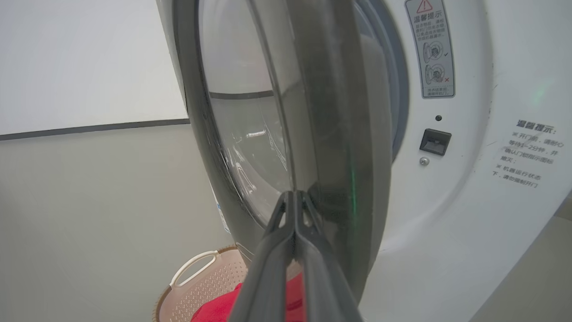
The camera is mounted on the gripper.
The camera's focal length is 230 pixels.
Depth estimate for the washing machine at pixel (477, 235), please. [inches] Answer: 7.1
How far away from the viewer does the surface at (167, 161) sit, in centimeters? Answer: 105.3
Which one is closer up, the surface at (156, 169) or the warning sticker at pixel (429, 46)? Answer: warning sticker at pixel (429, 46)
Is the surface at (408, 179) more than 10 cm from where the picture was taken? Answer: yep
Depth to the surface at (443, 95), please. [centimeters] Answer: 17.2
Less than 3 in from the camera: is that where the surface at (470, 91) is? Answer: nope
